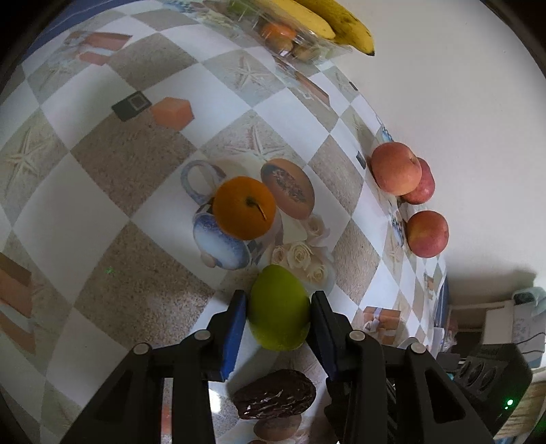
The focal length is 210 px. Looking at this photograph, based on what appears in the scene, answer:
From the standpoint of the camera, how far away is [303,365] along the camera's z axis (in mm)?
154

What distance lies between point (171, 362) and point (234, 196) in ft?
0.280

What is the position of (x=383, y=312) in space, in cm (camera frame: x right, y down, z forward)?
(13.0, 8.8, 22.2)

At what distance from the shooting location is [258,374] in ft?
0.427

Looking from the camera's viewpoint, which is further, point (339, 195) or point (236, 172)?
point (339, 195)

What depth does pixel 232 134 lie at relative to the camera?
13.8cm

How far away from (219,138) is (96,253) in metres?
0.109

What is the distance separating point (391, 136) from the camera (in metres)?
0.323

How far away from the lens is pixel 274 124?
0.522 feet

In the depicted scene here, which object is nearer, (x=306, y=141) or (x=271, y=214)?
(x=271, y=214)

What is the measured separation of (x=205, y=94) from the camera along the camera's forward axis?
0.127m

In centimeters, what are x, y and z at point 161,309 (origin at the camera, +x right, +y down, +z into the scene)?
(-6.6, 3.9, 10.2)

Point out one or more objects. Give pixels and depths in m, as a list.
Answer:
- green fruit [278, 321]: 0.106 m
- orange [244, 207]: 0.109 m
- dark wrinkled fruit [275, 398]: 0.106 m
- patterned tablecloth [143, 164]: 0.103 m

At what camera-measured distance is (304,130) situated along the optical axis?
0.583 feet

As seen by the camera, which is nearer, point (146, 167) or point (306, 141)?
point (146, 167)

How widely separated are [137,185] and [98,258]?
0.048 metres

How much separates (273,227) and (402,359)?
0.118m

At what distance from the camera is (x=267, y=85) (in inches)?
6.31
